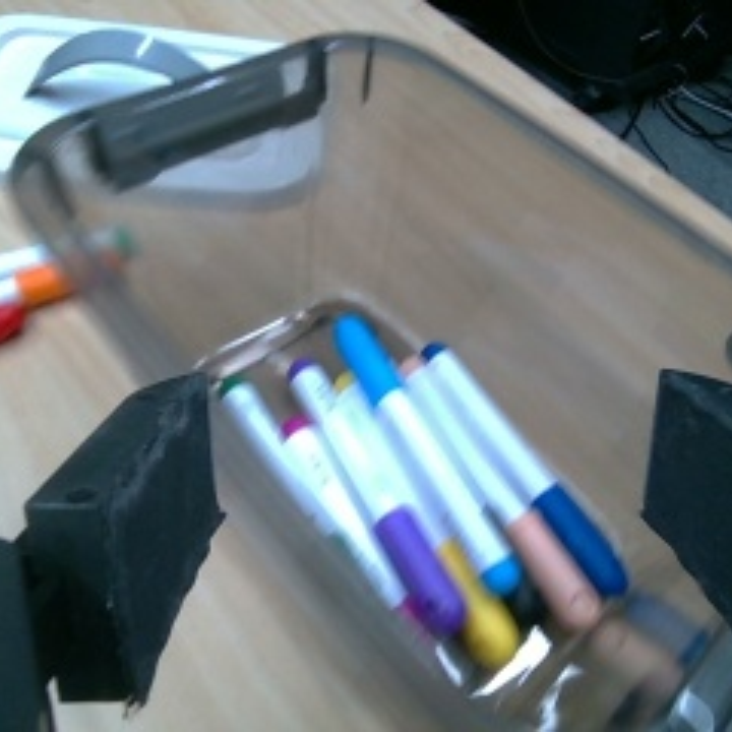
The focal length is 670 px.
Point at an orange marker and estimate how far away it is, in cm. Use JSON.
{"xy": [35, 285], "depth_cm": 31.5}
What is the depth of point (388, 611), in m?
0.131
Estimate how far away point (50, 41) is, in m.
0.449
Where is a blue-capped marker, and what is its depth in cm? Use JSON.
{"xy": [449, 495], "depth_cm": 26.0}
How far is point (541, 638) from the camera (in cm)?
24.4
